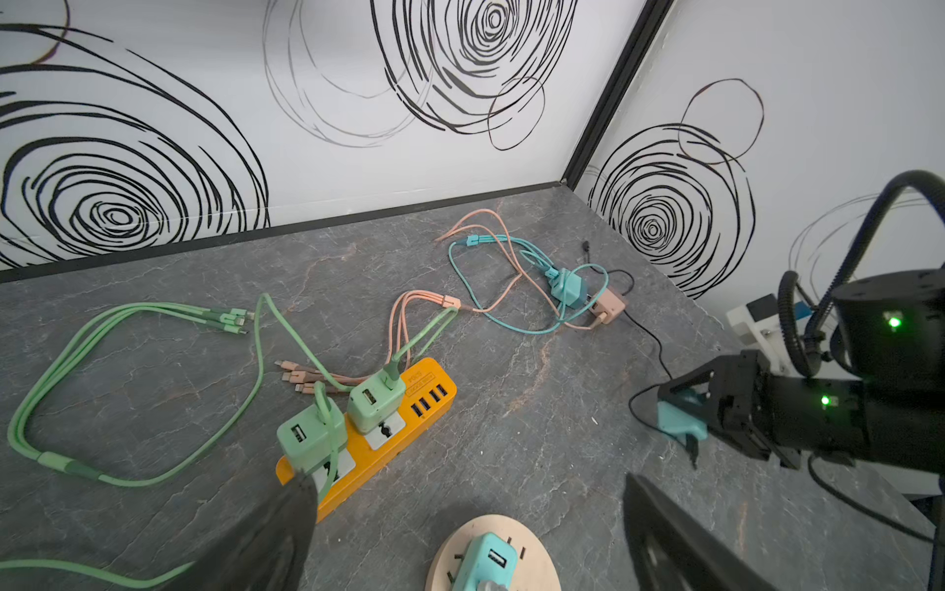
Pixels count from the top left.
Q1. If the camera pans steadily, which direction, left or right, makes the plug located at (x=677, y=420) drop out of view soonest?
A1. left

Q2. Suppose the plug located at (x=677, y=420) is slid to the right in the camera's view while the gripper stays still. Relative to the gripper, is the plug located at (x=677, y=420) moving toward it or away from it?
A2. away from it

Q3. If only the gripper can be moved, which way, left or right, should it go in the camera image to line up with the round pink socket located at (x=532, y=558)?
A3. right

